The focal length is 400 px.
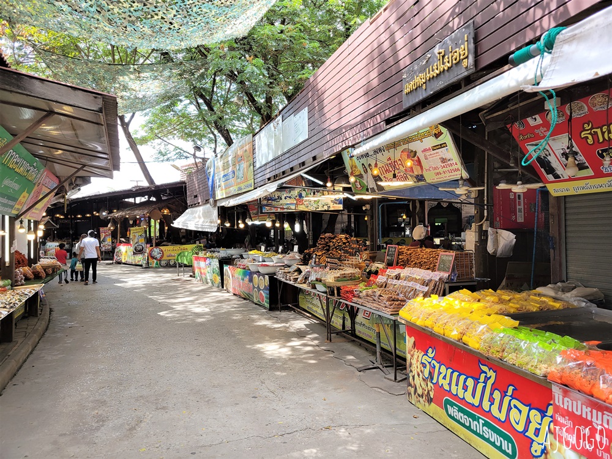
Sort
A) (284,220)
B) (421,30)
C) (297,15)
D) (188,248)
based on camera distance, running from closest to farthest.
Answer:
(421,30) → (297,15) → (284,220) → (188,248)

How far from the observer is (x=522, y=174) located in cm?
686

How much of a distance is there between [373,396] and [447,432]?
1071mm

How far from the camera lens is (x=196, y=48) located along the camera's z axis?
633 inches

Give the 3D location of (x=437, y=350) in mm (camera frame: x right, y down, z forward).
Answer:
(1371, 1262, 4176)

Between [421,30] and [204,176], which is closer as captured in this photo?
[421,30]

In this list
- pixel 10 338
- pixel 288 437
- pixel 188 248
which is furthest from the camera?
pixel 188 248

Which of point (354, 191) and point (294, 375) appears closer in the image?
point (294, 375)

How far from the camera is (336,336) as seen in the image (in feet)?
25.2

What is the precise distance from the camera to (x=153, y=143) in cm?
2770

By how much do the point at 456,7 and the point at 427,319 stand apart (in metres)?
3.48

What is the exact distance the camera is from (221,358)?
6.42 m

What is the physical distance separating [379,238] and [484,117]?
26.1 feet

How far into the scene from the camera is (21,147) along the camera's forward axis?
23.9 feet

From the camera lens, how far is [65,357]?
21.7 feet

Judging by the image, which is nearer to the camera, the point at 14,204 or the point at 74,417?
the point at 74,417

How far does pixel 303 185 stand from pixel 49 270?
814 cm

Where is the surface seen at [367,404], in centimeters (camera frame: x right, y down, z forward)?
(70, 200, 460)

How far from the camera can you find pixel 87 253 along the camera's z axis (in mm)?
16188

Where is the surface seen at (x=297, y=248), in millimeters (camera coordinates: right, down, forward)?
(-333, 777, 16188)

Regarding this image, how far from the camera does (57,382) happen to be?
5453 millimetres

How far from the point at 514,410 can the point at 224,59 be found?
14.3 m

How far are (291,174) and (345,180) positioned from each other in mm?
1384
